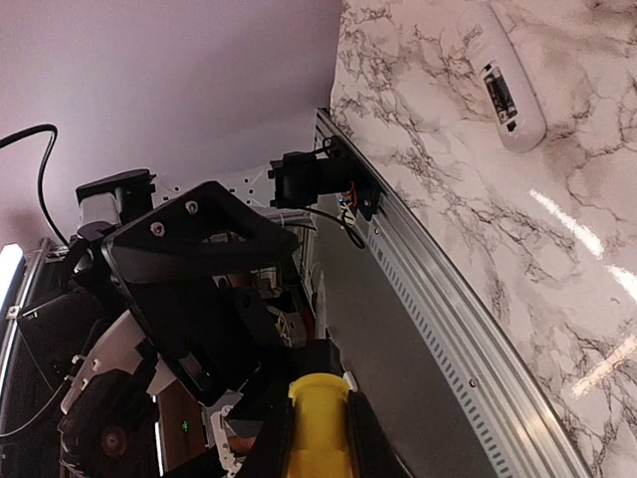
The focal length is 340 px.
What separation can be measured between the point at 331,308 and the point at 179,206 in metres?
0.71

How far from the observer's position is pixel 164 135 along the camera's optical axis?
25.75 inches

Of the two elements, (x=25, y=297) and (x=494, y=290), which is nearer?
(x=494, y=290)

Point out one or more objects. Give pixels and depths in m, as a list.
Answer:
- slim white plastic remote control (515, 92): 0.222 m
- marble-patterned table (448, 229): 0.367 m

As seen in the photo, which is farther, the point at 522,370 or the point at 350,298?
the point at 350,298

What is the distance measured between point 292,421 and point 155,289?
10.2cm

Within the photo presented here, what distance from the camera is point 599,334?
0.611ft

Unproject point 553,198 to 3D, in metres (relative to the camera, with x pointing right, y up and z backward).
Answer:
(0.192, 0.030, -0.223)

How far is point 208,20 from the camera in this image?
0.53m

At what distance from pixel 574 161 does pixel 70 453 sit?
1.112 feet

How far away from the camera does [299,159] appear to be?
0.53m

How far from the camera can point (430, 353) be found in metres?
0.42

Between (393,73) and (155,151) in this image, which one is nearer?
(393,73)

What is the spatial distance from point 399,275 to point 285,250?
0.40 m

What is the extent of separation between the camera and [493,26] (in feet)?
0.77

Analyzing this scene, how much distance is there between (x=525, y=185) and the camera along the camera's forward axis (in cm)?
25.1

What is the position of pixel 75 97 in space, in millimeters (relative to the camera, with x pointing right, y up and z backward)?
(-471, 278, -537)

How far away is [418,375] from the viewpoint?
0.46 metres
